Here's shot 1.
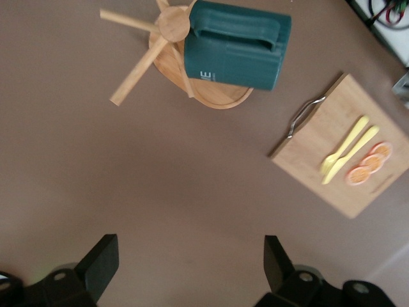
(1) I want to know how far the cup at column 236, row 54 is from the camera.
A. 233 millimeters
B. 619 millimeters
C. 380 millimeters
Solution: A.
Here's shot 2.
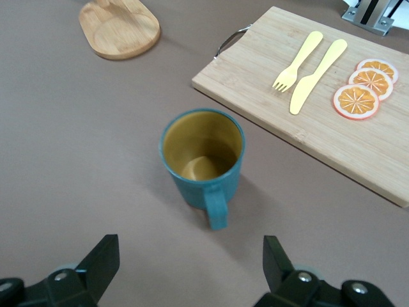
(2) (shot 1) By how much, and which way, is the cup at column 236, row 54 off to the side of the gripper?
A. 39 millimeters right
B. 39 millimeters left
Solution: A.
